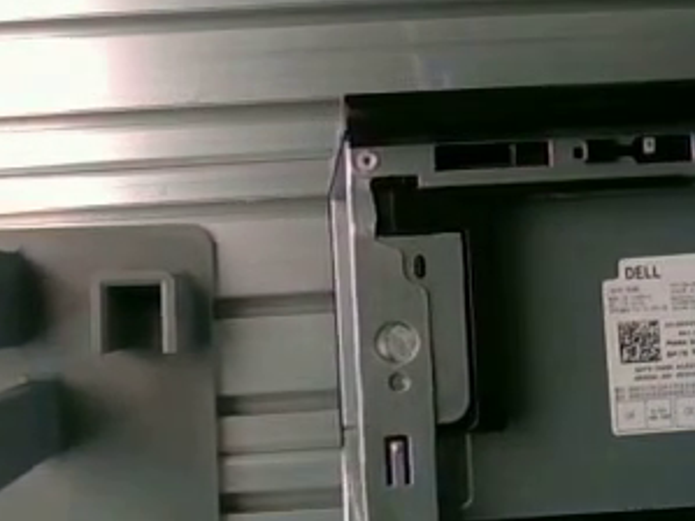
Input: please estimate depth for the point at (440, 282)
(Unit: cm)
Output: ~21.0 cm
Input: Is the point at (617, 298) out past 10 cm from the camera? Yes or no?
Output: yes
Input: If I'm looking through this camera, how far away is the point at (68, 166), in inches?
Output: ~14.9 in
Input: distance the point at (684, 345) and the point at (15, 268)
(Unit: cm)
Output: ~25.5 cm
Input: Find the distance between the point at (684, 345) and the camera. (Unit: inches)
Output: ~8.9 in
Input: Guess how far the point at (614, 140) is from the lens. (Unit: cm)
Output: ~21.5 cm
